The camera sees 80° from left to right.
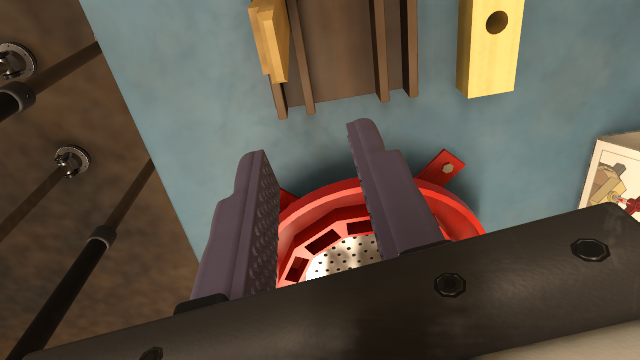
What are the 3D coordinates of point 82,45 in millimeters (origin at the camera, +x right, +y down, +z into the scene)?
(-643, -364, 1029)

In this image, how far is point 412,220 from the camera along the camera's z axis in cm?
9.0

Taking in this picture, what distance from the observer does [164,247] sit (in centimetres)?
142.9

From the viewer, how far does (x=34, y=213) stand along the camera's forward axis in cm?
131.2

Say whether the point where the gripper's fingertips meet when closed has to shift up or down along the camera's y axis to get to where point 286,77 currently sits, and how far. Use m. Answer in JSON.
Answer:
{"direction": "up", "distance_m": 0.042}

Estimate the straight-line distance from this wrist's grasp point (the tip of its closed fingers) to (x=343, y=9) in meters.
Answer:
0.21

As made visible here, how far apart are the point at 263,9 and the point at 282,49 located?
0.80 inches

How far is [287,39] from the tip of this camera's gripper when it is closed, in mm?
129

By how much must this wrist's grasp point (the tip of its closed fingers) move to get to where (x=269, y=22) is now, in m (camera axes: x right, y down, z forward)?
(-0.019, -0.062, 0.020)

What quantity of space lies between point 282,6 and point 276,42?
93mm

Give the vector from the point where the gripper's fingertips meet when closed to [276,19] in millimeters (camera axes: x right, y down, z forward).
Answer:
(-18, -69, 32)

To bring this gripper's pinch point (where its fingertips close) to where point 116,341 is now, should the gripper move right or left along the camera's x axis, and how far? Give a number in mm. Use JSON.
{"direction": "left", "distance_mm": 34}

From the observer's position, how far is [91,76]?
42.30 inches

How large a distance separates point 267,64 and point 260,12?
0.04m

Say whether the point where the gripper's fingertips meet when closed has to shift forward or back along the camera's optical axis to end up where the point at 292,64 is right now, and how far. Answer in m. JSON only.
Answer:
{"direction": "forward", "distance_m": 0.179}

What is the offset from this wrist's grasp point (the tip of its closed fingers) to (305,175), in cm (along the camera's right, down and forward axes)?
(-1.2, 0.5, 24.8)

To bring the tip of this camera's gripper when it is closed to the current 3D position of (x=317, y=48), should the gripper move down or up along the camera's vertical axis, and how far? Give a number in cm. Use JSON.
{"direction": "up", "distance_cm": 10.3}

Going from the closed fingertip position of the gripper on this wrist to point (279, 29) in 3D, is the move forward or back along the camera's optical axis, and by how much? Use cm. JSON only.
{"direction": "forward", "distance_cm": 4.1}

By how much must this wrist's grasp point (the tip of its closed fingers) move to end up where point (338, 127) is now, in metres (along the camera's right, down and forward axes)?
(0.022, -0.042, 0.220)

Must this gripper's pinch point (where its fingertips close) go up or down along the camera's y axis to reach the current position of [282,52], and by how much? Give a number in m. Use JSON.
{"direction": "up", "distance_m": 0.054}
